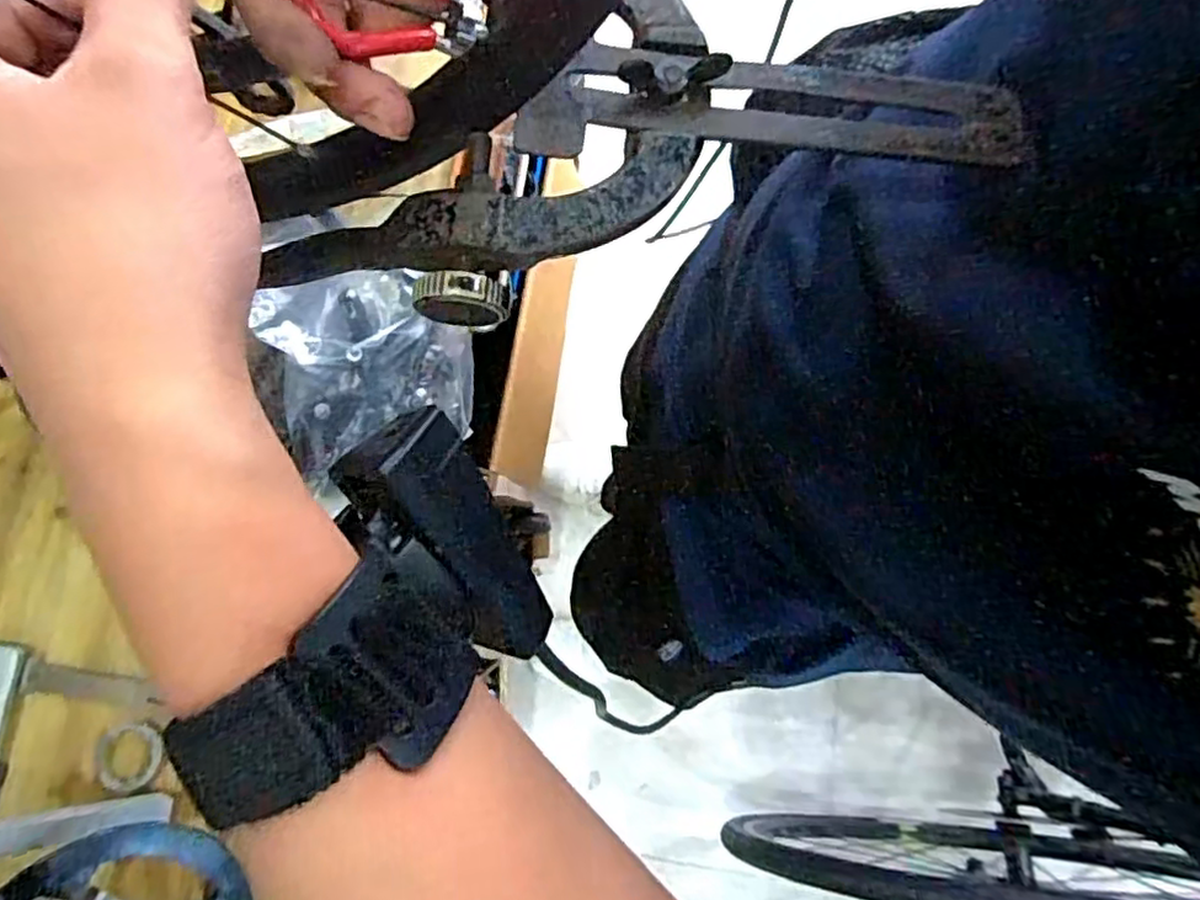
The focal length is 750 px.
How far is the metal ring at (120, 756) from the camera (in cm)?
51.6
